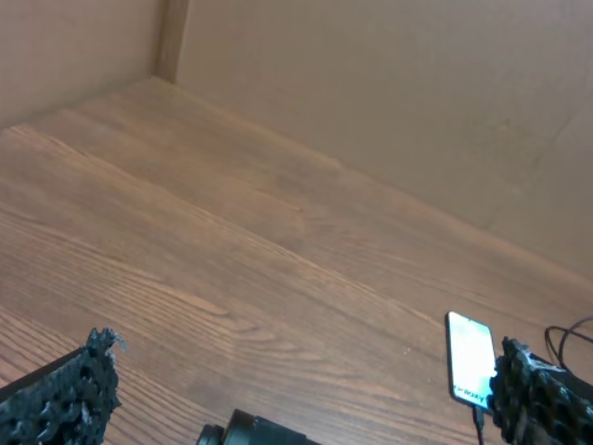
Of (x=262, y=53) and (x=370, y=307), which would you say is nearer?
(x=370, y=307)

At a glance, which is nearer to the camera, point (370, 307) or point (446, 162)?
point (370, 307)

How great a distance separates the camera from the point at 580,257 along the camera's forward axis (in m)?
0.890

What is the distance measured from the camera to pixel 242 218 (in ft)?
2.180

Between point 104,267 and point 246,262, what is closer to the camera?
point 104,267

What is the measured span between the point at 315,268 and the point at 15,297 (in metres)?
0.381

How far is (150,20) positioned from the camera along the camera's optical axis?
2.913 ft

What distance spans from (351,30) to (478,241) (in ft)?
1.710

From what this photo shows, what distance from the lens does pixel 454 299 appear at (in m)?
0.677

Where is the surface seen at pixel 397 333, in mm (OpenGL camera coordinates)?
(146, -160, -574)

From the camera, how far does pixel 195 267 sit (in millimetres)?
551

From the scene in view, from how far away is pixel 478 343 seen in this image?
60.4cm

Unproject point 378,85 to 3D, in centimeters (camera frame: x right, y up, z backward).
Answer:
(17.3, 28.7, -83.8)

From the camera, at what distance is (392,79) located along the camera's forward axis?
824mm

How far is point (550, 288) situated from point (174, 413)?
2.533 feet

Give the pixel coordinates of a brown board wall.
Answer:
(470, 124)

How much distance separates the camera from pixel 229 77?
92.3 cm

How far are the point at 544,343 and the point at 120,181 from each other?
0.748 meters
